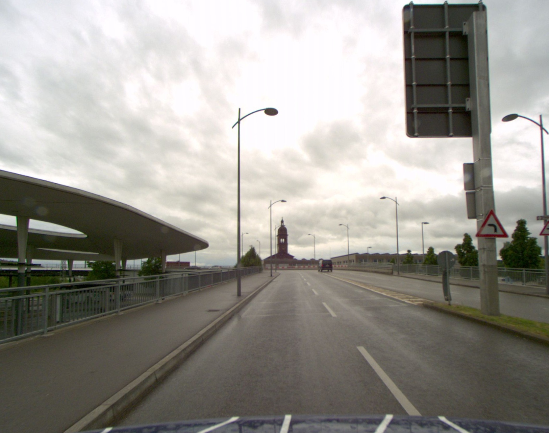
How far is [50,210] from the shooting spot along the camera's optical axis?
16.6 m

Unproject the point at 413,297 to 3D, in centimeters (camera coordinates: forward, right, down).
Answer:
(1341, 657, 380)

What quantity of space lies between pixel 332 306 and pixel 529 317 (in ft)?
20.2

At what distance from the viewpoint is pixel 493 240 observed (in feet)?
23.6

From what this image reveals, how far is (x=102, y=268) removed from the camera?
6760 centimetres

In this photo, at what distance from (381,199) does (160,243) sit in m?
23.8

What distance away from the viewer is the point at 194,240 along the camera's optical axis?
32.0 meters

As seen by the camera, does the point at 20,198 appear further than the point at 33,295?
Yes

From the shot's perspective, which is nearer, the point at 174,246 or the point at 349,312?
the point at 349,312

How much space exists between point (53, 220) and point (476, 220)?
839 inches

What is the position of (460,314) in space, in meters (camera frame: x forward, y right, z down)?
(7.75, 5.17, 2.71)

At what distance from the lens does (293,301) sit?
1258 cm

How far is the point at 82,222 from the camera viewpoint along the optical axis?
63.0ft

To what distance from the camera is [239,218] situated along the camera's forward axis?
13.7 metres

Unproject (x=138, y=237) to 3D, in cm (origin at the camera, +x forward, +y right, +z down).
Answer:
(2560, -1129, 183)

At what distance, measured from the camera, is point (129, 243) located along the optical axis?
96.6ft

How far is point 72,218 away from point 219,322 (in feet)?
49.2

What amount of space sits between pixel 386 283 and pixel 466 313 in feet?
44.2

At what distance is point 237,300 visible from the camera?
482 inches

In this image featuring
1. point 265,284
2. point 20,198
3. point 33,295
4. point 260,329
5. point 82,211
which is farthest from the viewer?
point 265,284

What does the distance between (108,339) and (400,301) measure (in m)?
10.0

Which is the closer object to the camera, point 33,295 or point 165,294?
point 33,295

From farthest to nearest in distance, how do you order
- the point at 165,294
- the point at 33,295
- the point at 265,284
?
the point at 265,284 > the point at 165,294 > the point at 33,295
